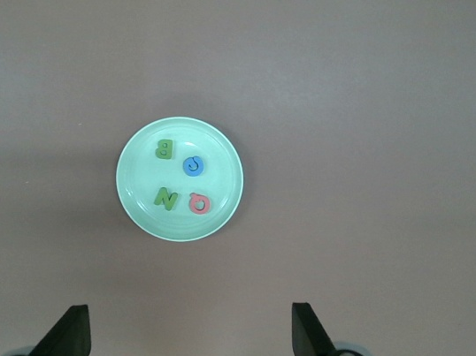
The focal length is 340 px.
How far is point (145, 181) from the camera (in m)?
0.56
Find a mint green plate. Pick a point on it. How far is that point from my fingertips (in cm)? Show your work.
Where the fingertips would meet: pixel (190, 309), depth ≈ 16.4 cm
Mint green plate: pixel (179, 166), depth ≈ 55.2 cm
Ahead = object depth - fingertip depth = 55.2 - 16.4 = 38.8 cm
Right of the fingertips ≈ -4.4 cm
Down from the fingertips ≈ -9.0 cm
Total distance = sqrt(ahead^2 + right^2 + down^2) = sqrt(38.8^2 + (-4.4)^2 + (-9.0)^2) = 40.1 cm
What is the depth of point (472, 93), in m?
0.53
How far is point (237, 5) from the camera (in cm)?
50.9
